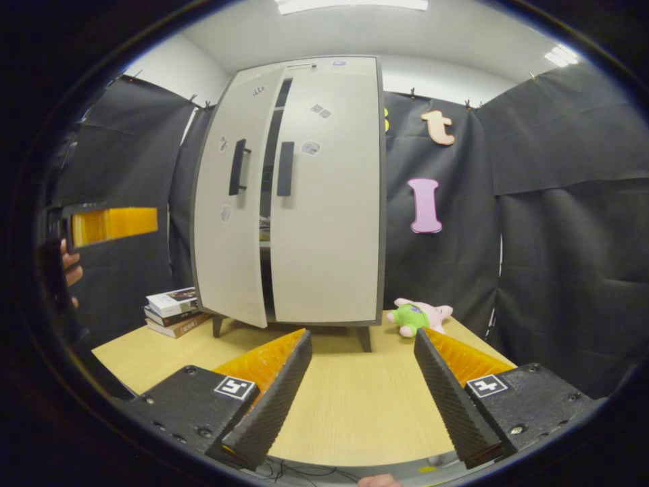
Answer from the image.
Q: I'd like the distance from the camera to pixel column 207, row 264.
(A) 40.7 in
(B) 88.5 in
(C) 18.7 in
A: C
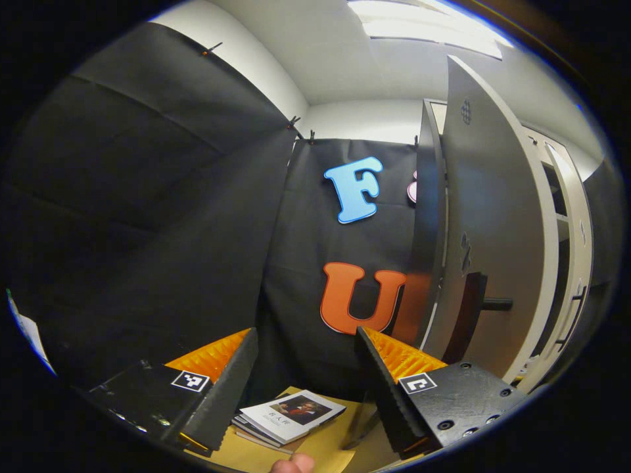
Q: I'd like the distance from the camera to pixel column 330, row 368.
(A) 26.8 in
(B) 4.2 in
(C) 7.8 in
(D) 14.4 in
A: A
